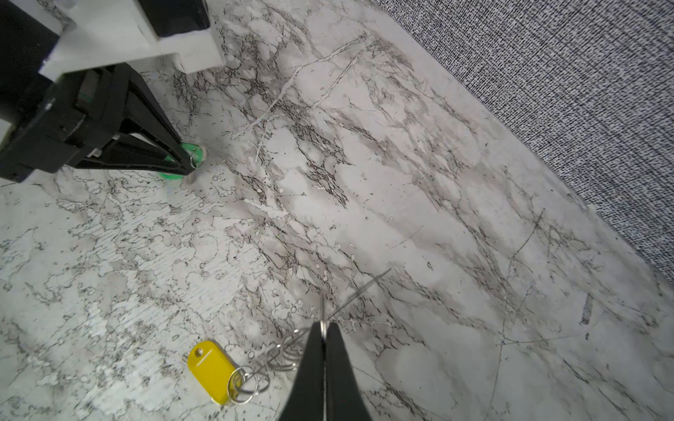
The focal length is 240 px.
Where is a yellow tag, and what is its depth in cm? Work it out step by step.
Location: (209, 364)
Edges: (195, 346), (226, 387)
Apparent span = √((226 − 195)² + (387 − 346)²) = 51 px
True span ≈ 4.0 cm
Depth = focal length × true span / apparent span = 240 × 4.0 / 51 = 18.8 cm
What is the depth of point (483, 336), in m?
0.246
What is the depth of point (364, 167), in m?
0.300
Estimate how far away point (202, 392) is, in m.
0.185
